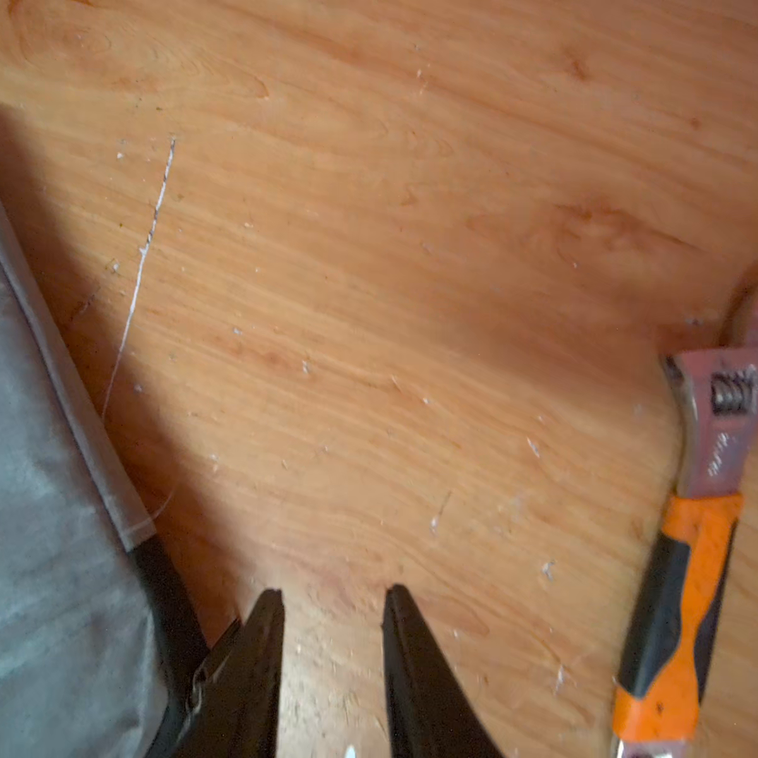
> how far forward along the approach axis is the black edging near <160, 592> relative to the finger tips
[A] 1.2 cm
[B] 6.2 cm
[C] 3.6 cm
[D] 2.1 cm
B
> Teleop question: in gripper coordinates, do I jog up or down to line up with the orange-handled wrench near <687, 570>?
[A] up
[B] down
B
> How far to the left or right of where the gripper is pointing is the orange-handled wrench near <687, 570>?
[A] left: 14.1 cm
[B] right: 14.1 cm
B
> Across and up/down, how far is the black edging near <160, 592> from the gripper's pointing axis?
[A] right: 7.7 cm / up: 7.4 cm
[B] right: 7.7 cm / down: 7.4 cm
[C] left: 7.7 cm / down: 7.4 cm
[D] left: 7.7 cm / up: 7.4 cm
C
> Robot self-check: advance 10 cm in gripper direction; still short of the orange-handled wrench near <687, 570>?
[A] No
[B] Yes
A
